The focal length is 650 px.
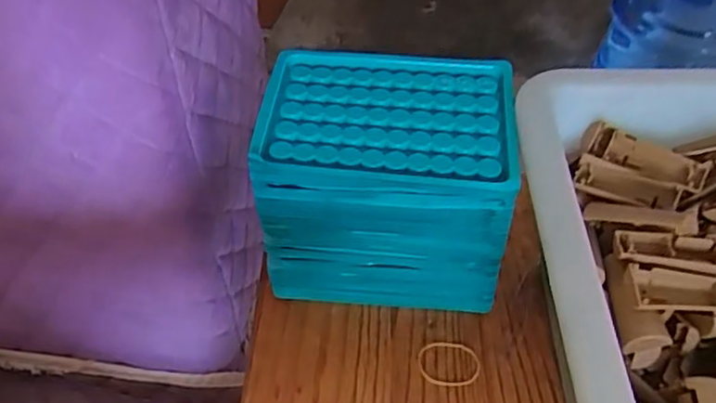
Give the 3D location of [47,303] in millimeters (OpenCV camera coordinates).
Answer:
(-204, 67, 424)

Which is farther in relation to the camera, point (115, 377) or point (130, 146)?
point (115, 377)

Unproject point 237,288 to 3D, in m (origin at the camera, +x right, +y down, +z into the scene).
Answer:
(-0.089, 0.064, 0.479)

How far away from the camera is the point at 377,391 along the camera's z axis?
358 mm

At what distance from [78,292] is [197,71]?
0.17m

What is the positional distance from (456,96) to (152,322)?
0.824 ft

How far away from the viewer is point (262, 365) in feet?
1.21

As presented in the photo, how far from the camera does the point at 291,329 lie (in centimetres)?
38.9

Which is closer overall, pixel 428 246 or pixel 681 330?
pixel 681 330

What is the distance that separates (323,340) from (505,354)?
0.11 meters

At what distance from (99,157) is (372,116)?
0.492 feet

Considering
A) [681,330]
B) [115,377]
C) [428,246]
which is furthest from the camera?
[115,377]

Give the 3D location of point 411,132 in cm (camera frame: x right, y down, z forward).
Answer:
(2.7, -3.5, 32.8)

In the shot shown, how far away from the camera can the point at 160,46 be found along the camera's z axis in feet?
1.07

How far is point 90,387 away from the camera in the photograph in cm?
47.4

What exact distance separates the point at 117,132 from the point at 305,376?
16.7 centimetres

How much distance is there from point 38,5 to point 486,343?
0.29m

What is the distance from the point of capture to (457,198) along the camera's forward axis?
309 mm

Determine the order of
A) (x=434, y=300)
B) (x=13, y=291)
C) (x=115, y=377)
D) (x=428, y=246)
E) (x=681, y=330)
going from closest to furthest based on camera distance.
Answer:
(x=681, y=330)
(x=428, y=246)
(x=434, y=300)
(x=13, y=291)
(x=115, y=377)

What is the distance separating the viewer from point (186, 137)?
0.36 m

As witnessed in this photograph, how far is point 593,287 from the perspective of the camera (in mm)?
252

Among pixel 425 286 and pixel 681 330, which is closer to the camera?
pixel 681 330

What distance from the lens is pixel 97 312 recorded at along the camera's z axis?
0.43m
